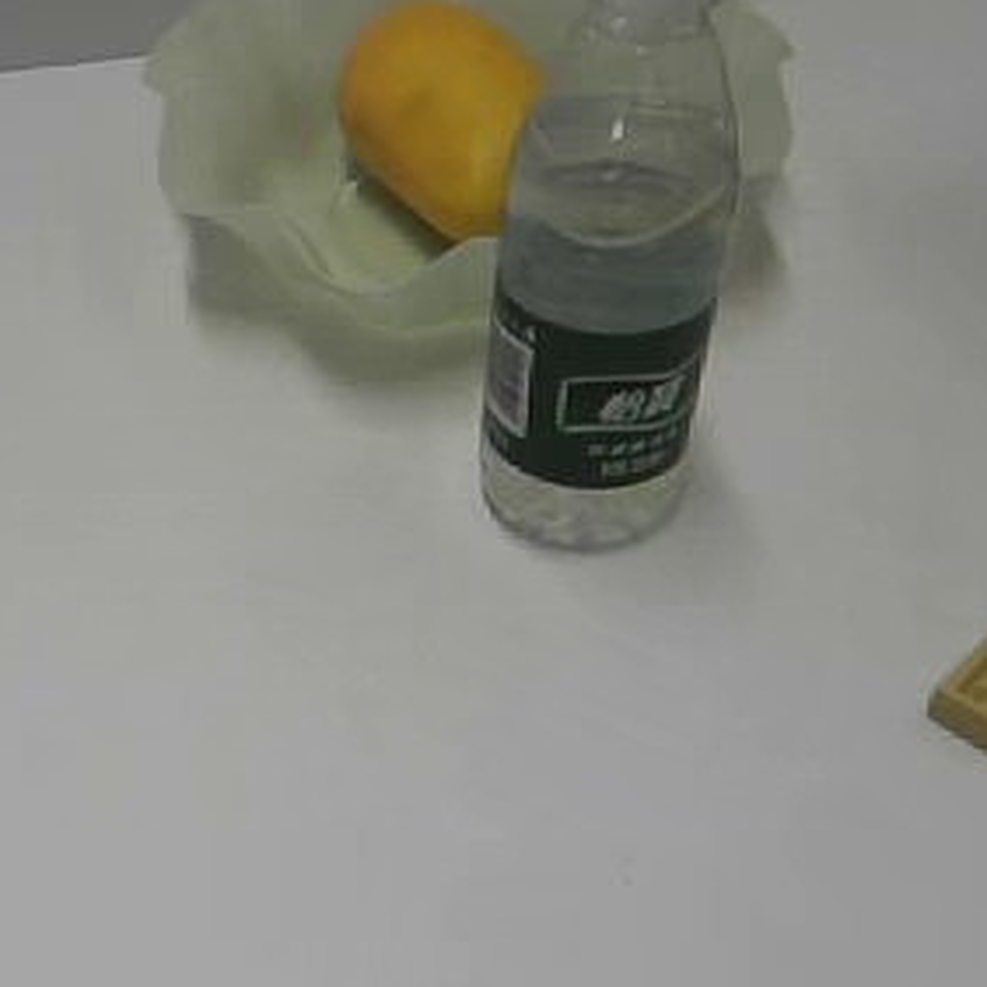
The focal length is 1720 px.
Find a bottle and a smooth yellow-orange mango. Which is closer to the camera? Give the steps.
Bottle: at (621, 180), depth ≈ 41.4 cm
Smooth yellow-orange mango: at (435, 92), depth ≈ 56.2 cm
Depths: 41.4 < 56.2
Closer to the camera: bottle
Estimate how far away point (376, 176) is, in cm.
61.5
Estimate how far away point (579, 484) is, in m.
0.475
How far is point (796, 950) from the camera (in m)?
0.406
